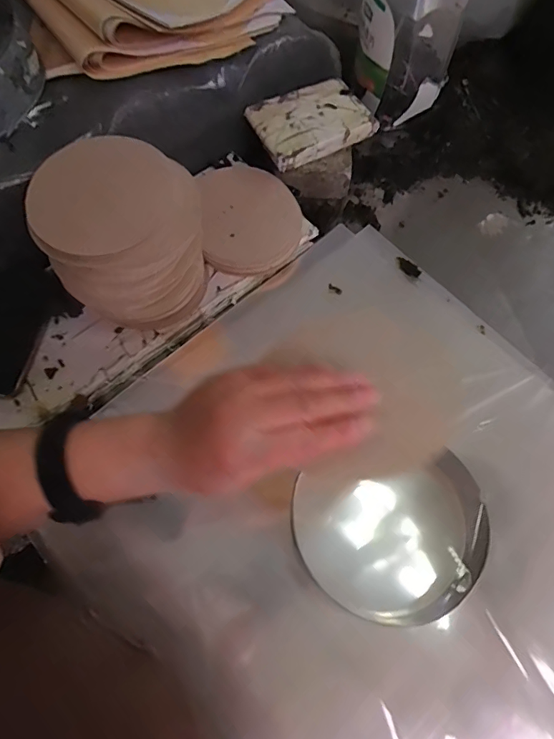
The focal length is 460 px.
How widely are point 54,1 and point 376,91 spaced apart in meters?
0.409

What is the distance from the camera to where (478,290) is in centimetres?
58.5

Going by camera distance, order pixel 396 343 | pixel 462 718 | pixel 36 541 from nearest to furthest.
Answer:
pixel 462 718, pixel 36 541, pixel 396 343

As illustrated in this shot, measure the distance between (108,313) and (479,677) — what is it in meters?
0.503

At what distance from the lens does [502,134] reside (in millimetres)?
675

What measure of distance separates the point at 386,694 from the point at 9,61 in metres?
0.710

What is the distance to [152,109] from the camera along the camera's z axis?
1.809 feet

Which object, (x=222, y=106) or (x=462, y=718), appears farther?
(x=222, y=106)

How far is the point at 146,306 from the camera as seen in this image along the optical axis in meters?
0.485

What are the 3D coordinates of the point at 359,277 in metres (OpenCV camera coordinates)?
(0.105, -0.117, 0.582)

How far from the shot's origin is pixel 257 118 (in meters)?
0.589

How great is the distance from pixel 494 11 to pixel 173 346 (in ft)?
2.290

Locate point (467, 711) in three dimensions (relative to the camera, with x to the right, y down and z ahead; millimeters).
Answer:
(170, 306, 411)

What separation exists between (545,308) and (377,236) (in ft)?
0.759

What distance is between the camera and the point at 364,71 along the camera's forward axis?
646 millimetres

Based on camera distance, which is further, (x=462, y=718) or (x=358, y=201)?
(x=358, y=201)

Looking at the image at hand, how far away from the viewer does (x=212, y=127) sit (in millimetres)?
610

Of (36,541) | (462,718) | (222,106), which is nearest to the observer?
(462,718)

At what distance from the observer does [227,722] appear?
427 millimetres

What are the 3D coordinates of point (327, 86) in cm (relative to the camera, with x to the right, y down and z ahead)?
(6.8, -38.1, 61.7)

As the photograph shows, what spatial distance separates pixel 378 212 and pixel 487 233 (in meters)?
0.149

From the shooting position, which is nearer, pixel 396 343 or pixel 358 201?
pixel 396 343

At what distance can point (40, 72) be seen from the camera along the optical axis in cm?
51.0
